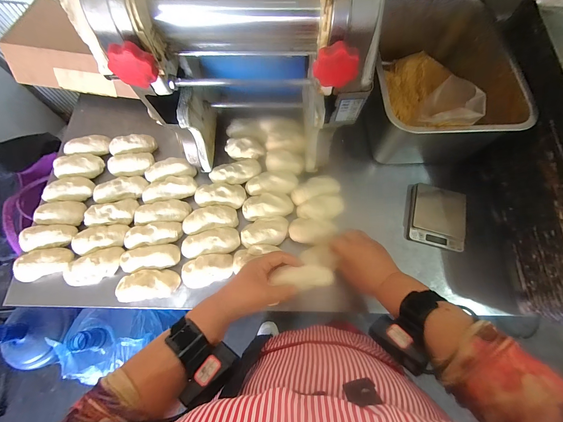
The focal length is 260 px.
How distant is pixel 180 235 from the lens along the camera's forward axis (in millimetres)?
502

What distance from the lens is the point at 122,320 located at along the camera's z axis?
83.6 cm

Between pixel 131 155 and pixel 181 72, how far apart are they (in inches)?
9.08

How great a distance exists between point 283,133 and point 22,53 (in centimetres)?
60.5

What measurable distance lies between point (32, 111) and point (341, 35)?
1.321 m

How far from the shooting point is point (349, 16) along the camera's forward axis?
0.245 meters

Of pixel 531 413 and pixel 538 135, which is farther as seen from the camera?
pixel 538 135

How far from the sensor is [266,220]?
1.652 feet

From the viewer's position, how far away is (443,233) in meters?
0.506

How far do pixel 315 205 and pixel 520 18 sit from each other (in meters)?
0.536

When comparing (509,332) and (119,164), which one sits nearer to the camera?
(119,164)

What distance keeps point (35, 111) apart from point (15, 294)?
92.0cm

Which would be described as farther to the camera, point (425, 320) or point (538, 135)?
point (538, 135)

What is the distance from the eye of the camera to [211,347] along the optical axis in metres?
0.319

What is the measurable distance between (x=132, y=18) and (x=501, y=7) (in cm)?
94.6

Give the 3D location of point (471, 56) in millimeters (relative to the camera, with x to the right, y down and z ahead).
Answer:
(425, -345, 574)

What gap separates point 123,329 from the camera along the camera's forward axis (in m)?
0.828

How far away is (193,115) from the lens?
42.3 centimetres

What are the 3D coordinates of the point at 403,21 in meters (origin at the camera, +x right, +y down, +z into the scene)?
(0.286, -0.445, 0.601)

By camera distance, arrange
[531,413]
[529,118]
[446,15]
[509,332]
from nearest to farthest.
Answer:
[531,413]
[529,118]
[446,15]
[509,332]

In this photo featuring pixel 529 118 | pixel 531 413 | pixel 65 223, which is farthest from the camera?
pixel 65 223

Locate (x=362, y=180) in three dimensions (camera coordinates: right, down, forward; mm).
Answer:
(200, -76, 631)

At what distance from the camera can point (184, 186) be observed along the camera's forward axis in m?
0.522
